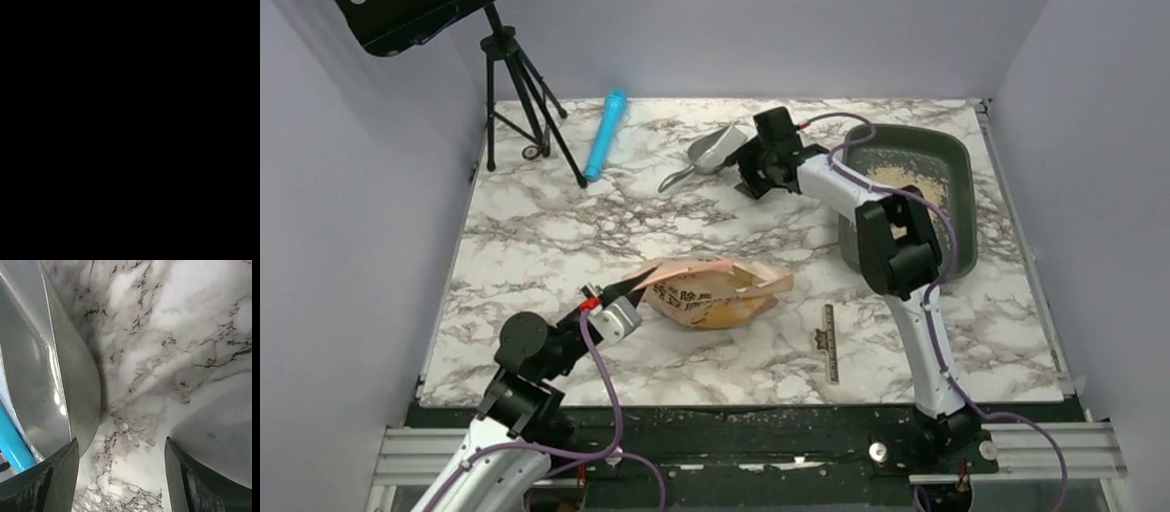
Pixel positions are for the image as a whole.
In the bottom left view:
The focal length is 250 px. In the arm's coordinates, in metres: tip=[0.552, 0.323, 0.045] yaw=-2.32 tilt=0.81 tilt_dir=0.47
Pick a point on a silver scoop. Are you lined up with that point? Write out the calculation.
Silver scoop: at (42, 369)
Spot straight below the gripper: (146, 431)
Error right in the picture ≈ -0.086 m
Error up in the picture ≈ 0.024 m
Picture right, in the arm's axes = (cos(yaw), sin(yaw)) = (cos(-2.32), sin(-2.32)) = (-0.681, -0.732)
Picture up, in the arm's axes = (-sin(yaw), cos(yaw)) = (0.732, -0.681)
Move = error right × picture right + error up × picture up = -0.086 × (-0.681, -0.732) + 0.024 × (0.732, -0.681) = (0.076, 0.047) m
Goal = tip + move = (0.552, 0.323) + (0.076, 0.047) = (0.628, 0.370) m
Length of the move = √(0.076² + 0.047²) = 0.089 m
Lined up (within 0.02 m)? 0.089 ≥ 0.02, so no
